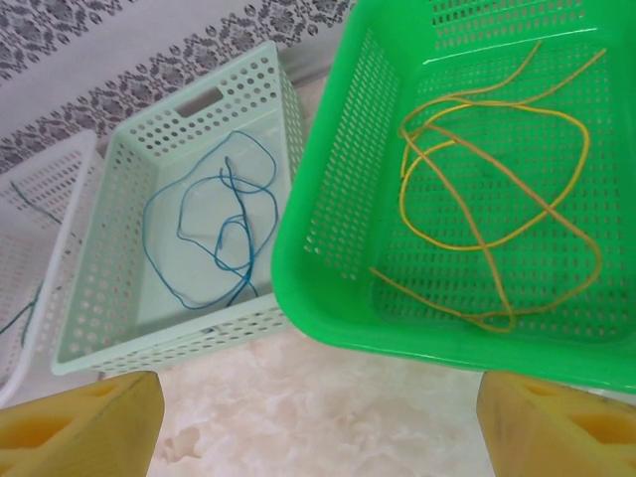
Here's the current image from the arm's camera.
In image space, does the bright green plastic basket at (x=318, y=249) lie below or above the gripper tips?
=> above
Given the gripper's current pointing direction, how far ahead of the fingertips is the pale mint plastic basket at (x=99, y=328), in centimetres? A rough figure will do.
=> 25 cm
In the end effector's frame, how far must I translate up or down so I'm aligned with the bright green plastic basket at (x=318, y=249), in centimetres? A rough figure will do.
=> down 6 cm
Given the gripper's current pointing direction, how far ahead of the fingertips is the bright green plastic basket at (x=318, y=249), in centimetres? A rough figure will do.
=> 19 cm
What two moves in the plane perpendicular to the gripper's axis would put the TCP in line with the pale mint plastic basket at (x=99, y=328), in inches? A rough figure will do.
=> left 9 in, down 7 in
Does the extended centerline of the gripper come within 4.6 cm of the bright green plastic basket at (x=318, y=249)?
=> no
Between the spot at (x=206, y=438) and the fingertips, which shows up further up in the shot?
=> the fingertips
